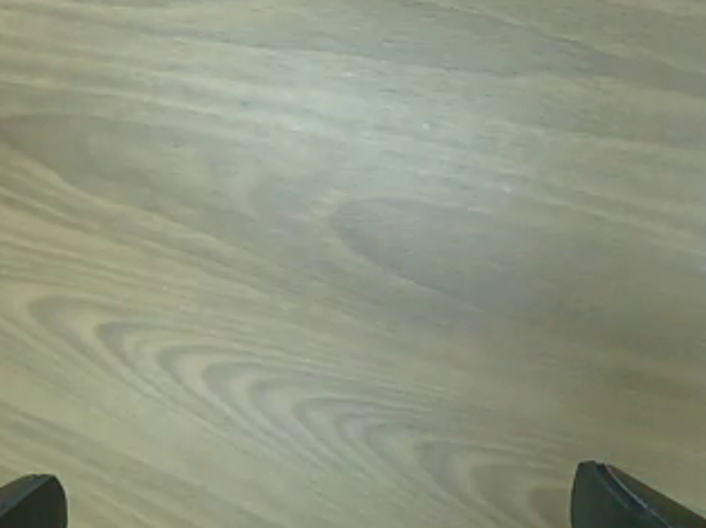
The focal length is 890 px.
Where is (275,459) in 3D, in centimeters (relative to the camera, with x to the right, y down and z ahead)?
(-2.8, 7.1, 31.8)

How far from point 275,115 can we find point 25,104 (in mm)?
113

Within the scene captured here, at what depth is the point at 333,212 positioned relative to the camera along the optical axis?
0.31m

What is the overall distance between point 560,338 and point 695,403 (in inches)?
1.77

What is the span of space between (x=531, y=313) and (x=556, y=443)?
4.2 centimetres

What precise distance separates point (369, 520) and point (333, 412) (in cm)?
4.0

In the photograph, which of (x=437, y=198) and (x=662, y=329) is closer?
(x=662, y=329)

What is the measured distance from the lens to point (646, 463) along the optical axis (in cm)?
27.0

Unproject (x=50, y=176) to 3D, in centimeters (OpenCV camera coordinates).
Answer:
(-12.1, -3.4, 35.9)

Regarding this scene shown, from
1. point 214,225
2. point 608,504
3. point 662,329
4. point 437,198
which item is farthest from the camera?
point 214,225

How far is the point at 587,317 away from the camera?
27.8 cm

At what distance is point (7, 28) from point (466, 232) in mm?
209

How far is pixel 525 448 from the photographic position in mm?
284

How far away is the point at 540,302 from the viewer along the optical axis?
0.28 m

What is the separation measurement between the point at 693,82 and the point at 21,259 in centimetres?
25.9

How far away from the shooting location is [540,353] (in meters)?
0.28

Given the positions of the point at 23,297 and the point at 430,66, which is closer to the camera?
the point at 430,66

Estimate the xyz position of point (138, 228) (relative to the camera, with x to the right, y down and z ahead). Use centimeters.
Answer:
(-8.2, -1.3, 34.3)

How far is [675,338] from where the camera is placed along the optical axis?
0.27 metres

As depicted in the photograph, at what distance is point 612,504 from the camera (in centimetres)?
12.5

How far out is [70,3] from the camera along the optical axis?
357 millimetres

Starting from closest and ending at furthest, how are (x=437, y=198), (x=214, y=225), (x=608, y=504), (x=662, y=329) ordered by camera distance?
(x=608, y=504) → (x=662, y=329) → (x=437, y=198) → (x=214, y=225)

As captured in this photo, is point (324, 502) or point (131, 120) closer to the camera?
point (324, 502)
